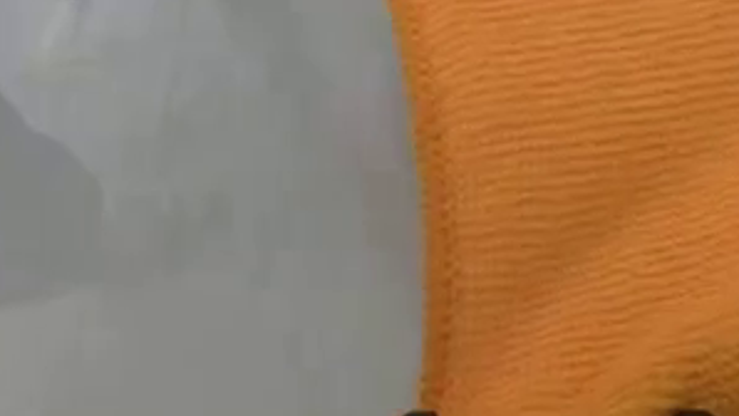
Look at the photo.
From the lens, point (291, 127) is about 17 centimeters away.
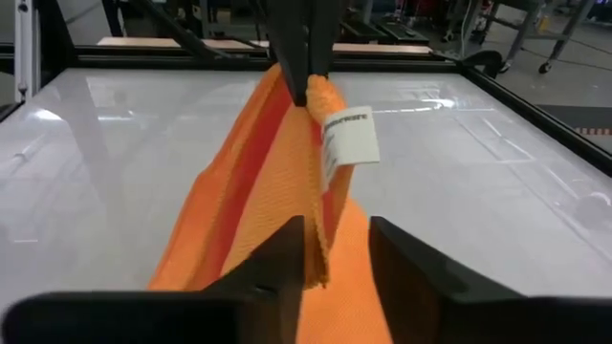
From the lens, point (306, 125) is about 13 centimeters away.
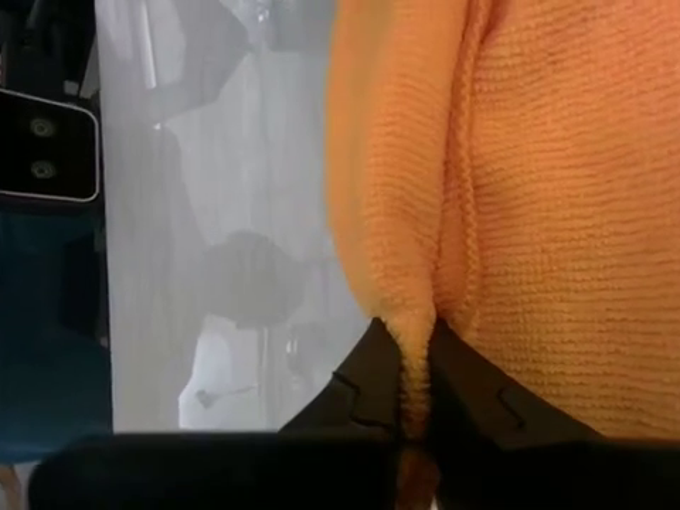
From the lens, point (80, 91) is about 22 centimeters away.
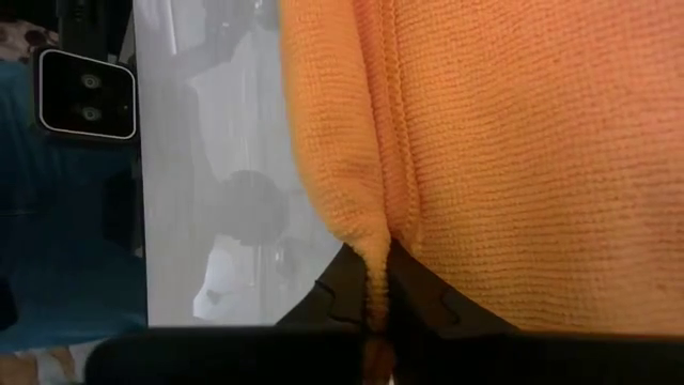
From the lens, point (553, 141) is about 8 centimeters away.
